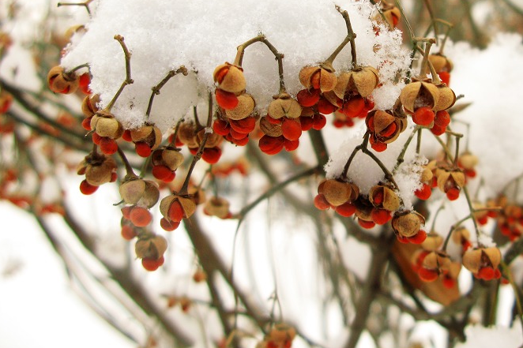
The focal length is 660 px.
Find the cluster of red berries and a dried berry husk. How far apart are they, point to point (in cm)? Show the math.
Cluster of red berries: pixel (370, 207), depth: about 13.7 cm
Dried berry husk: pixel (357, 82), depth: about 11.9 cm
Difference in the image plane: about 2.6 cm
Depth difference = 13.7 - 11.9 = 1.8 cm
Total distance = sqrt(difference in the image plane^2 + depth difference^2) = sqrt(2.6^2 + 1.8^2) = 3.2 cm
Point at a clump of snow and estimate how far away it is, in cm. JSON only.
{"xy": [217, 29], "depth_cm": 12.6}
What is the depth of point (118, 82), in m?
0.13
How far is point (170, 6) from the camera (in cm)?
13.1
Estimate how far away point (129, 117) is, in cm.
13.1
